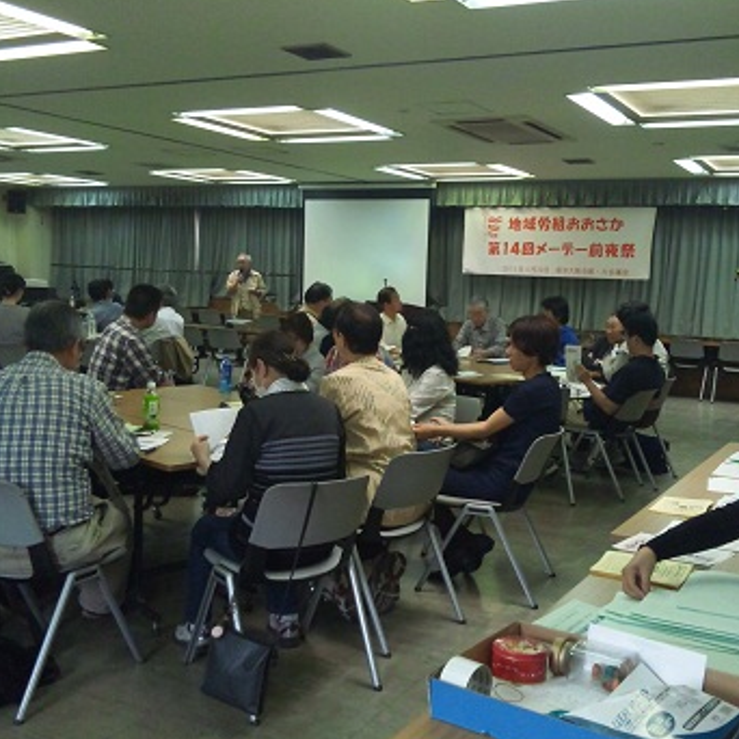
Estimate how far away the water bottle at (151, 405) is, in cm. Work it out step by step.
Endpoints: (151, 380), (150, 430)
True size ≈ 22.5 cm
Size in the image = √((151 − 150)² + (430 − 380)²) = 50 px
Focal length ≈ 930 px
Depth = focal length × true size ÷ size in the image = 930 × 22.5 ÷ 50 = 418.5 cm
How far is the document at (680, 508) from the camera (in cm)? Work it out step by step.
Endpoints: (649, 504), (707, 510)
True size ≈ 18.2 cm
Size in the image = √((707 − 649)² + (510 − 504)²) = 58 px
Depth = focal length × true size ÷ size in the image = 930 × 18.2 ÷ 58 = 291.8 cm
